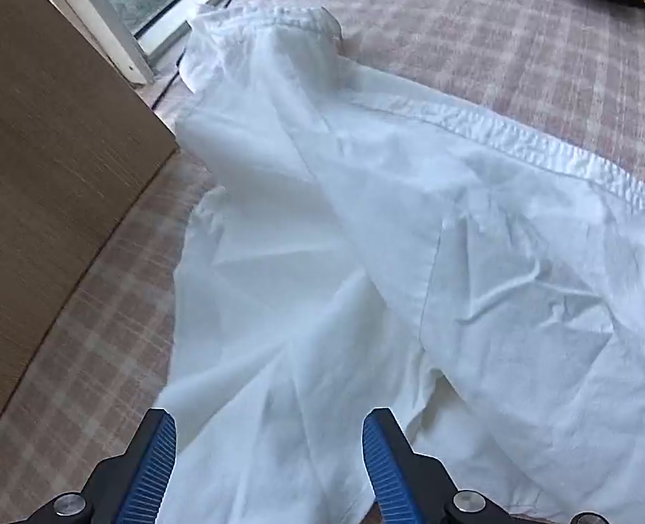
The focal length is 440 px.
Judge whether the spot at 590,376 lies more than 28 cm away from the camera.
no
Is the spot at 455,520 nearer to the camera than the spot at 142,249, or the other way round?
the spot at 455,520
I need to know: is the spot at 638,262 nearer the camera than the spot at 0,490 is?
yes
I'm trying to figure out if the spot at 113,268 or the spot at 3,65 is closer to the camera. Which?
the spot at 3,65
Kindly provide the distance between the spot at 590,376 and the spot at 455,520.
approx. 11.0 cm
